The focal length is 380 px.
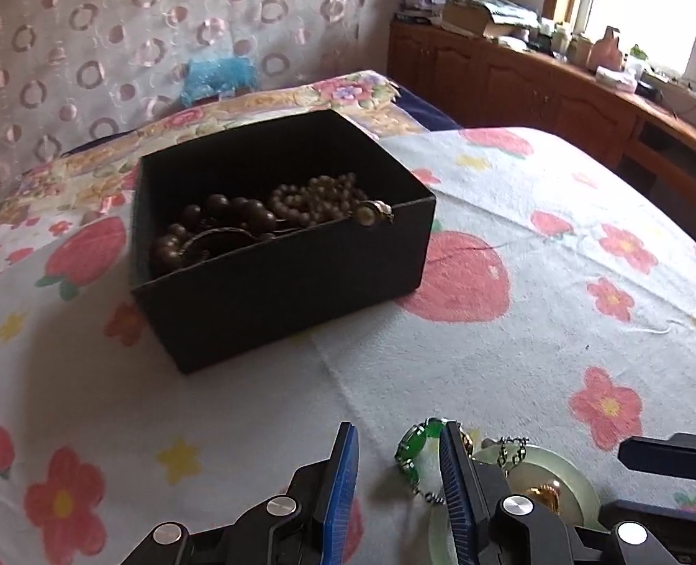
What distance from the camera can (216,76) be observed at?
165.6 centimetres

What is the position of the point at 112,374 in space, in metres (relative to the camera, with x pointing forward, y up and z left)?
(0.162, -0.041, 0.120)

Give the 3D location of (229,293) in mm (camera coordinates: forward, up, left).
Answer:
(142, -3, 46)

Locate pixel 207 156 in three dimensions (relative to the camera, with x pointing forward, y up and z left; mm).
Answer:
(218, 80, 89)

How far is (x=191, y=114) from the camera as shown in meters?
1.15

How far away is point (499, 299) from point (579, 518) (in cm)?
12.0

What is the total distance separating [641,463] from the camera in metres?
0.11

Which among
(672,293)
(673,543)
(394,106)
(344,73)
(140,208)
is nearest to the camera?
(673,543)

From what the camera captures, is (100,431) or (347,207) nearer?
(100,431)

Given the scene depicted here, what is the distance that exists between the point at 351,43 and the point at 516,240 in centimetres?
208.8

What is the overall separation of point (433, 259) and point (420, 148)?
15.1cm

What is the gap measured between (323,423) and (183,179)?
170 mm

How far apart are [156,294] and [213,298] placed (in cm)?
2.3

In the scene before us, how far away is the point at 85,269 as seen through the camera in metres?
0.22

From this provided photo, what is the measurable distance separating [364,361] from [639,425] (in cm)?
14.0

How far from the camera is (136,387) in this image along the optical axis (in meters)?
0.16

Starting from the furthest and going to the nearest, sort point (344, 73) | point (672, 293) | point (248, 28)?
1. point (344, 73)
2. point (248, 28)
3. point (672, 293)

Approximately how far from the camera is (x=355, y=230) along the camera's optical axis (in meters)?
0.15

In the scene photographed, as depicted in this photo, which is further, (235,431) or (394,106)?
(394,106)

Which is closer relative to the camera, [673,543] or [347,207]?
[673,543]

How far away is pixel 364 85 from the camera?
124.6cm

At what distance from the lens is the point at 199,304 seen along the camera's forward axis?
139 mm

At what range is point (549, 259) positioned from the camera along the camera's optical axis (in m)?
0.22
